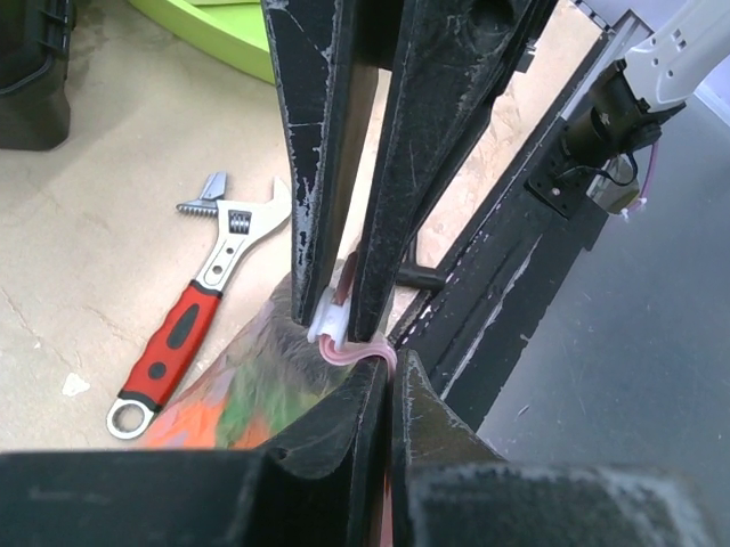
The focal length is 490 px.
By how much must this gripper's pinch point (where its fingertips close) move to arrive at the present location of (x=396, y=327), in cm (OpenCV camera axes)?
(2.3, 2.8, 33.7)

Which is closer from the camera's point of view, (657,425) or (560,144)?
(657,425)

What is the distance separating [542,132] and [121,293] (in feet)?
1.629

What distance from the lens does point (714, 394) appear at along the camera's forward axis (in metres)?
0.553

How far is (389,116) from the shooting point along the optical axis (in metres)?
0.094

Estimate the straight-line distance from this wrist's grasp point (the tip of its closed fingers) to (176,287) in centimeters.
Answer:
34.2

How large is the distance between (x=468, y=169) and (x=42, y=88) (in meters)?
0.394

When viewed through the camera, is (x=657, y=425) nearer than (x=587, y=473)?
No

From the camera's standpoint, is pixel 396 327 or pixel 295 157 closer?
pixel 295 157

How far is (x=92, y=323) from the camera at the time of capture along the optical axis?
421 mm

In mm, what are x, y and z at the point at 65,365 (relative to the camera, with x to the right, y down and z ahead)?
(-231, 72, 408)

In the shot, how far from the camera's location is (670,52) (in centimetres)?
41.4

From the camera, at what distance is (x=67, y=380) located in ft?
1.331

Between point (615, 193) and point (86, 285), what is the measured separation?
1.879 feet

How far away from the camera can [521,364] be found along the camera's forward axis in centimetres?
49.9

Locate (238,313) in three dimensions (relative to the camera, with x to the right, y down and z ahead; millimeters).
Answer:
(-110, 36, 451)

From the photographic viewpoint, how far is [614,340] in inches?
21.17

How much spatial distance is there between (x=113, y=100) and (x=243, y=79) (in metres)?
0.121

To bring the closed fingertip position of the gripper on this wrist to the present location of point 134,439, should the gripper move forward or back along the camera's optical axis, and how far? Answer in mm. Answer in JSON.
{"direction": "forward", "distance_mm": 253}

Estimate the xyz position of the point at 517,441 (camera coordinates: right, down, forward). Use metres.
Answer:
(0.153, 0.168, 0.476)

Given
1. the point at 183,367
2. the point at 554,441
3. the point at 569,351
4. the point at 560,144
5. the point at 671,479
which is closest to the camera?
the point at 671,479

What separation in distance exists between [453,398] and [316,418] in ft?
1.323

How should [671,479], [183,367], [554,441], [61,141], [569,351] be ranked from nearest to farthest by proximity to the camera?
[671,479] → [183,367] → [61,141] → [554,441] → [569,351]

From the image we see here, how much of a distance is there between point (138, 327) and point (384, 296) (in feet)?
1.209

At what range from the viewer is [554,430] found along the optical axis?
1.605ft

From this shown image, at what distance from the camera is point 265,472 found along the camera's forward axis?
36 millimetres

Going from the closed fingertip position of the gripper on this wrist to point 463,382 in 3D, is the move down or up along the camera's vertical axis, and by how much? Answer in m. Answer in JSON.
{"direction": "down", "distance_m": 0.082}
